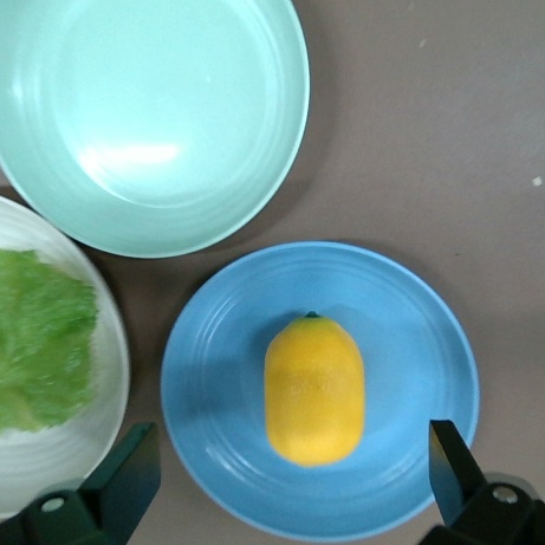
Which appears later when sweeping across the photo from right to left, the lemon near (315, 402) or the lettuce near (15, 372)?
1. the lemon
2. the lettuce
2. the lettuce
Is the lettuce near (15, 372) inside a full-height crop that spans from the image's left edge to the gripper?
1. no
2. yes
2. yes
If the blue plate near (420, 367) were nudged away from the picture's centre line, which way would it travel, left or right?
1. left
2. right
2. right
